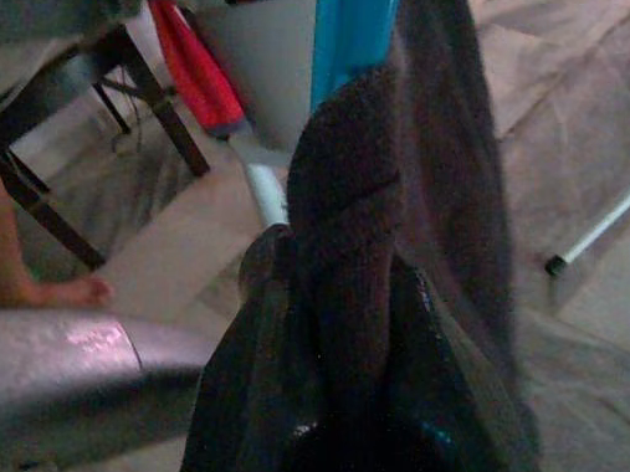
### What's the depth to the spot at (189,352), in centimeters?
35.9 cm

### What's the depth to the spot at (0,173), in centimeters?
95.6 cm

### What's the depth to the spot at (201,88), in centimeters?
67.3 cm

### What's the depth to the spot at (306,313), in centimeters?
6.5 cm

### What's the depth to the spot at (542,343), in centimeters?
82.0 cm

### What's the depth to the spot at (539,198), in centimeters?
97.0 cm

